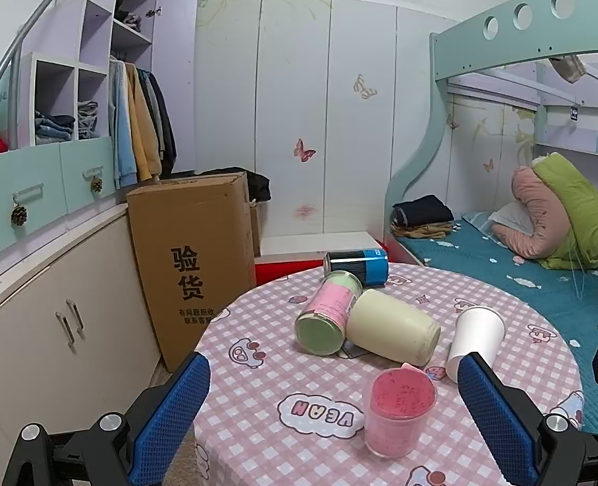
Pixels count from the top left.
Query: What's the distance from my viewpoint to the cream cup seen at [394, 327], in centimeters?
Result: About 36.2 cm
Query: Is it the case that the pink-and-green cup seen at [328, 313] lies farther from the camera than the white paper cup seen at [474, 343]?
Result: Yes
Query: At what distance from the camera does the blue mattress seen at [570, 295] appear, in centimeters?
Result: About 98.1 cm
Query: From where the camera stands, is the pink checked cloth seen at [334, 484] or the cardboard box seen at [197, 263] closer?
Result: The pink checked cloth
Query: If you measured from the camera, would the spot at [487, 113] or the pink cup seen at [399, 413] be closer?
Result: The pink cup seen at [399, 413]
Query: I need the actual distance from the cardboard box seen at [197, 263] to the blue mattress seen at [570, 295], not the on-screen one. Answer in centimeters.
Result: About 152.7 cm
Query: How far off is the spot at [353, 288] from whoever took this picture, in centimeters?
Result: About 47.0 cm
